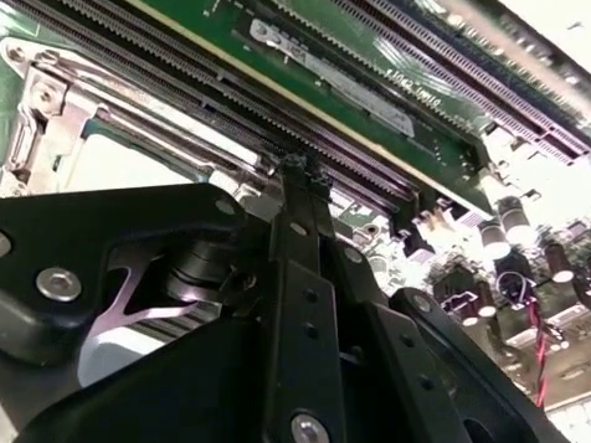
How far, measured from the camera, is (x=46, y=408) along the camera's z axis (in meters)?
0.058

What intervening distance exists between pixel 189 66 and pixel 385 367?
94mm

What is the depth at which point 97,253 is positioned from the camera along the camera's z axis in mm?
79

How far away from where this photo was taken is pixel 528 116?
130mm

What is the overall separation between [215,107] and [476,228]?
0.319 feet

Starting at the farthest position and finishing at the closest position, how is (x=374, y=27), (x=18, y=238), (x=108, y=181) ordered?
(x=108, y=181)
(x=374, y=27)
(x=18, y=238)

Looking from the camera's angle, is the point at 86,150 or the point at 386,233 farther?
the point at 386,233

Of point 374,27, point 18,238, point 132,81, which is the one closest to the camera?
point 18,238

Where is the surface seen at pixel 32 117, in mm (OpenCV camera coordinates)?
(-81, -32, 146)

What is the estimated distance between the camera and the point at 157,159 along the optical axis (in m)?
0.152

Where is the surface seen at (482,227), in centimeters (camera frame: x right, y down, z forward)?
(6.3, 0.2, 17.2)

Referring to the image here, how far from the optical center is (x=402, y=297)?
11.9 centimetres

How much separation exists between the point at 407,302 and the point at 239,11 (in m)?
0.078

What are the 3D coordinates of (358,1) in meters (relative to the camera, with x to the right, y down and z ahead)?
(0.014, -0.049, 0.112)

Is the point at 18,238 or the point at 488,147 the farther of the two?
the point at 488,147

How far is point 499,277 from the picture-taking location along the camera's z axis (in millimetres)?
173

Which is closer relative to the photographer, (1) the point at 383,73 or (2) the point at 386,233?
(1) the point at 383,73

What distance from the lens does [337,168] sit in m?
0.155

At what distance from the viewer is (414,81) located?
0.136 meters

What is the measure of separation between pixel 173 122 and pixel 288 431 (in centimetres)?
10.9

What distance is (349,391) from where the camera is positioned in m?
0.084

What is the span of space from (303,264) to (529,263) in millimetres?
109

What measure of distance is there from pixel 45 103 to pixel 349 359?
115 mm
